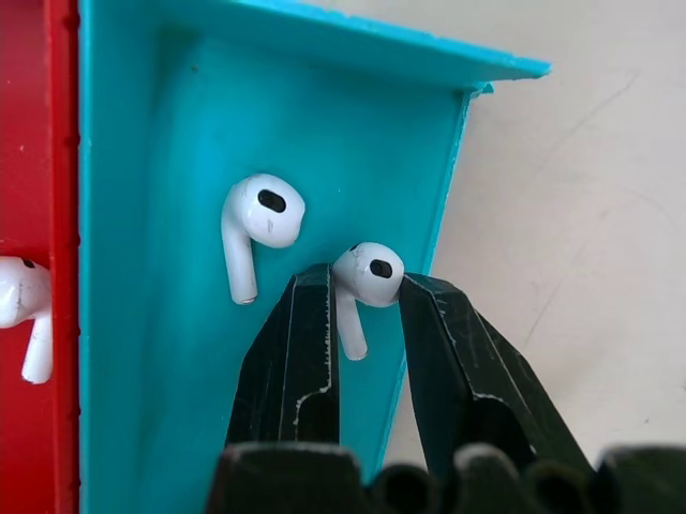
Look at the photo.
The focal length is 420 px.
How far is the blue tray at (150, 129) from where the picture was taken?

9.5 centimeters

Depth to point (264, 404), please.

6.0 centimeters

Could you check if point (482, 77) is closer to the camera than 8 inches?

Yes

